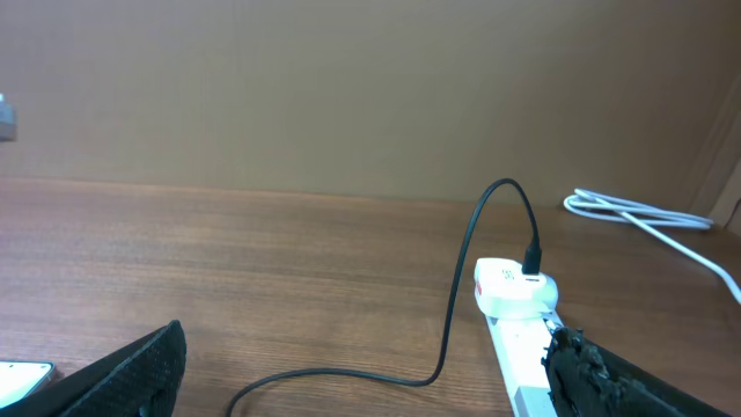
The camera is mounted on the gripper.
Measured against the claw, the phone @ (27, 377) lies left.
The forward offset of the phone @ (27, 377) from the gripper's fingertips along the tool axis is 13 centimetres.
